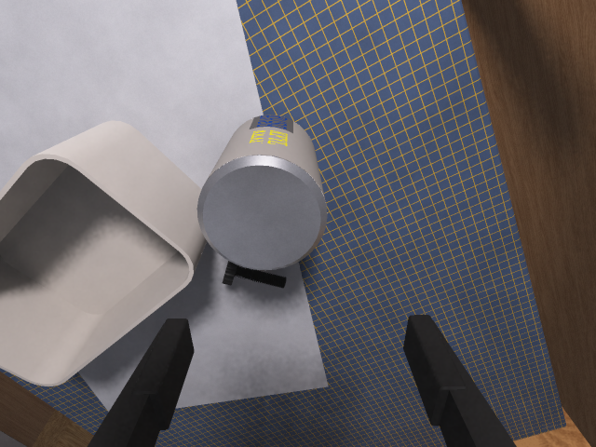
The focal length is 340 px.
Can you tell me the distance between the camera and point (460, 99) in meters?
0.270

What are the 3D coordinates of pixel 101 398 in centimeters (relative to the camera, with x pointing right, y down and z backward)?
(-25.2, 22.3, -43.8)

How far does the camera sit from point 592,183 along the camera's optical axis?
44.99 inches

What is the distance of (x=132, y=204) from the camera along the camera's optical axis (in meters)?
0.216

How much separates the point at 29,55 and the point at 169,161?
11.8 cm

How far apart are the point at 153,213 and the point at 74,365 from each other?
0.177 meters

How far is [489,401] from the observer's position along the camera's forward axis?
0.459 metres

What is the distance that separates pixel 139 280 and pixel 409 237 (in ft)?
0.890

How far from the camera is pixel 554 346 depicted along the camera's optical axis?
59.99 inches

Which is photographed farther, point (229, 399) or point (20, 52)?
point (229, 399)

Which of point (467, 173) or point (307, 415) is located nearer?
point (467, 173)

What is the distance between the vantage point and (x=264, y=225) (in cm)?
19.4

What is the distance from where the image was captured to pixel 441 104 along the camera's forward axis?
272 millimetres

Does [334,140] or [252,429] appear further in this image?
[252,429]

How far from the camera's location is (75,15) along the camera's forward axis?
23.6cm

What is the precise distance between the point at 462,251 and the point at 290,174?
239 mm

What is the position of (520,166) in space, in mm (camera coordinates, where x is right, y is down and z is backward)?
(719, -185, -1108)
